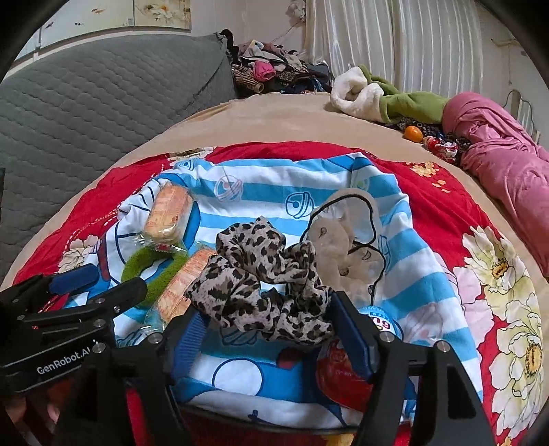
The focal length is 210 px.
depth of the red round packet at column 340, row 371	3.7in
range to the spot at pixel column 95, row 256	6.2in
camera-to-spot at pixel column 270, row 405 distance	3.6in
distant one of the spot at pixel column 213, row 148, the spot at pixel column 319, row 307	the spot at pixel column 213, row 148
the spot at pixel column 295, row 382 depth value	4.6in
